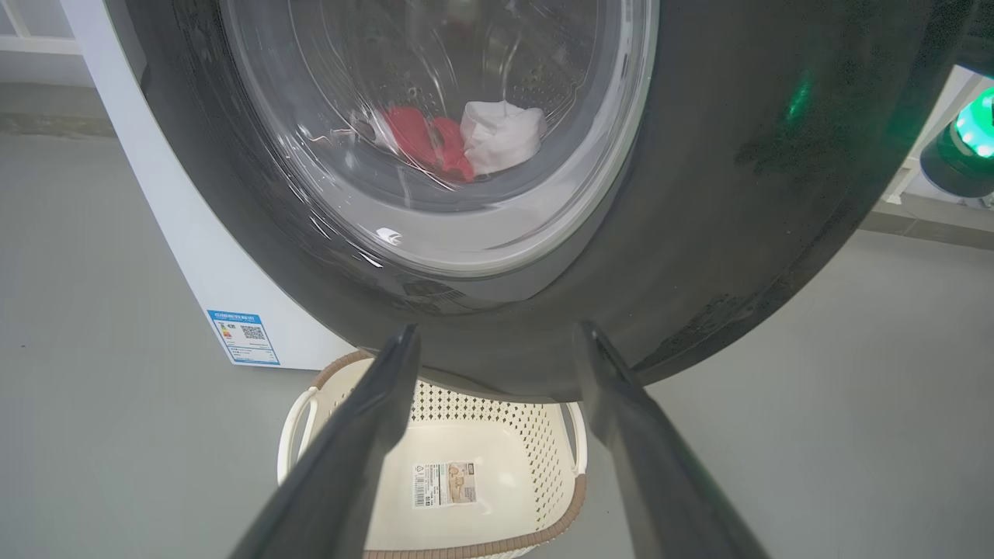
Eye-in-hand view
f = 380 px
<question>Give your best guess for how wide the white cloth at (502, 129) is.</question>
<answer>around 8.6 cm</answer>
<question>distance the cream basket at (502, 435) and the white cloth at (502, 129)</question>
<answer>around 39.4 cm</answer>
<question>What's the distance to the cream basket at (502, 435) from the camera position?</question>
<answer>around 51.8 cm</answer>
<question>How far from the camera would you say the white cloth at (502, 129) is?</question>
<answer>around 41.1 cm</answer>
